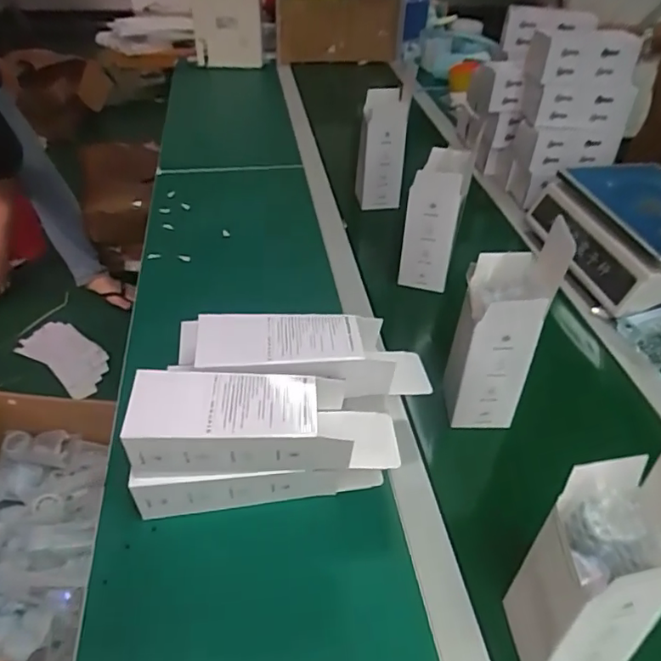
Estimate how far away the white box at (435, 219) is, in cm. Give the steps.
Opposite edges: (448, 148), (415, 288)
Physical span ≈ 21.9 cm
Apparent span = √((448 − 415)² + (288 − 148)²) = 144 px
Focal length ≈ 560 px
Distance = focal length × physical span / apparent span = 560 × 21.9 / 144 = 85.2 cm
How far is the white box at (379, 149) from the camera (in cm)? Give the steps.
Opposite edges: (388, 87), (375, 209)
Physical span ≈ 22.9 cm
Apparent span = √((388 − 375)² + (209 − 87)²) = 123 px
Distance = focal length × physical span / apparent span = 560 × 22.9 / 123 = 104.3 cm
